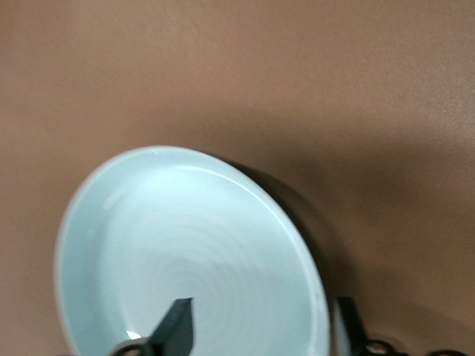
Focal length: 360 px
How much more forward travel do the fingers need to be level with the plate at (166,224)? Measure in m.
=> 0.063 meters
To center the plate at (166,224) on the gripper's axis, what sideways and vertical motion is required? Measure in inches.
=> Left: 2.5 inches, then up: 1.0 inches
